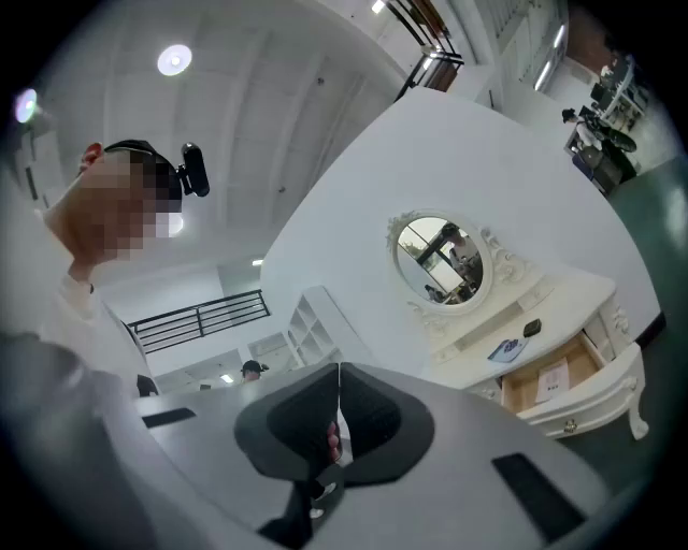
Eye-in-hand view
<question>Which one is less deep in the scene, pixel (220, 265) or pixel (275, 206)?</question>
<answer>The nearer one is pixel (220, 265).</answer>
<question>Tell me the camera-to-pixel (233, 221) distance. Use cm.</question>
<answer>Approximately 388 cm.</answer>
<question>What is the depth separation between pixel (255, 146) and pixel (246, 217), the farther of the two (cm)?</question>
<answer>Just about 108 cm.</answer>
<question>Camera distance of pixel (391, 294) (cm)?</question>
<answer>Looks like 112 cm.</answer>
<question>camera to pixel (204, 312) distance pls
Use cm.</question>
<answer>Approximately 268 cm.</answer>
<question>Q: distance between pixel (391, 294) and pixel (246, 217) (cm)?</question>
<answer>462 cm or so.</answer>
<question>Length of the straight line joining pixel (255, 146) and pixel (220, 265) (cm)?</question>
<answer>Roughly 313 cm.</answer>
